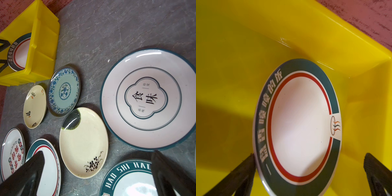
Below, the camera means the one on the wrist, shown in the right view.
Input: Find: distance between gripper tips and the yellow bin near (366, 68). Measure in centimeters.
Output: The yellow bin near (366, 68) is 18.6 cm away.
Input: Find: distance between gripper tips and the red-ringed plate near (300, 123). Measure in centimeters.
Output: The red-ringed plate near (300, 123) is 6.3 cm away.
